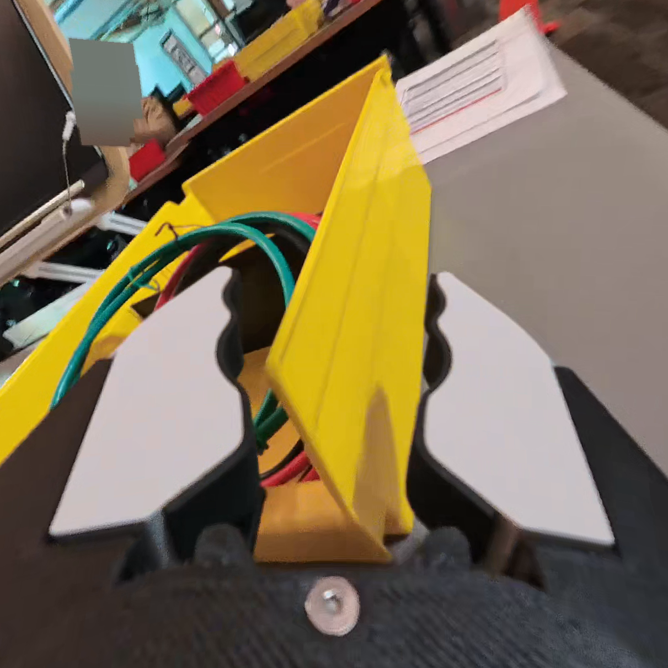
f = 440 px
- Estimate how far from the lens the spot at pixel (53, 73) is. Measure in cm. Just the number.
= 40.6
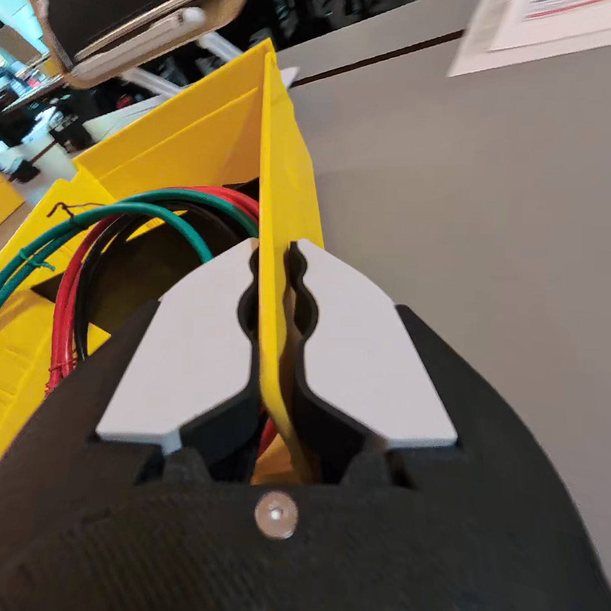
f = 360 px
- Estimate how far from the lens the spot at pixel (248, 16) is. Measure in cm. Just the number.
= 173.3
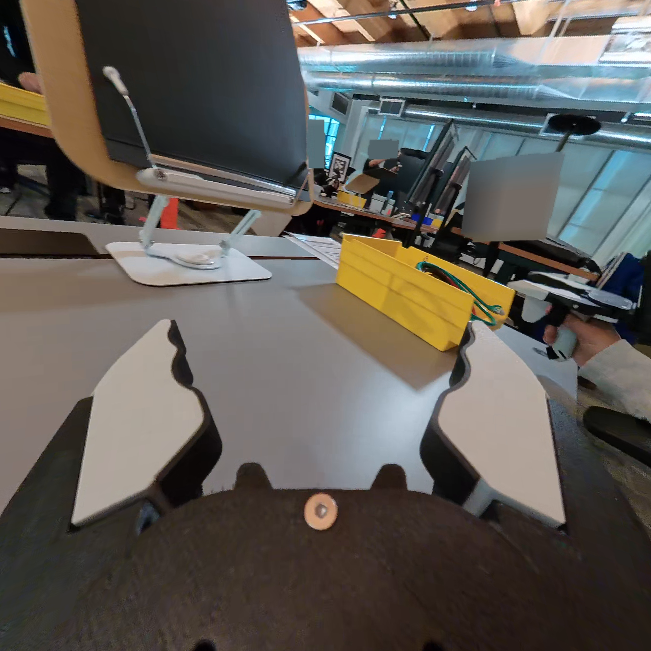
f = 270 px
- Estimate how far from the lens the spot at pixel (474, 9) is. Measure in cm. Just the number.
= 379.1
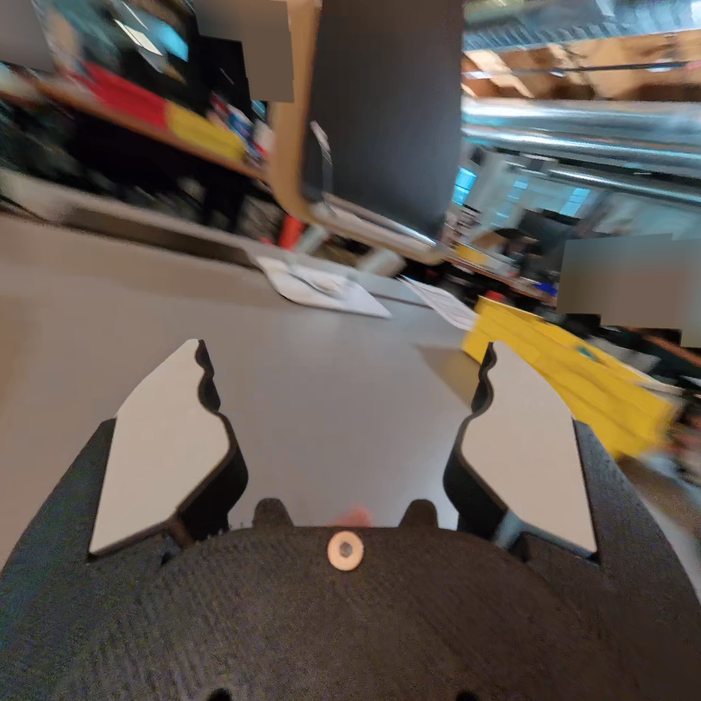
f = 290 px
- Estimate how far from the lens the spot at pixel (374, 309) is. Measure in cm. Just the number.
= 56.6
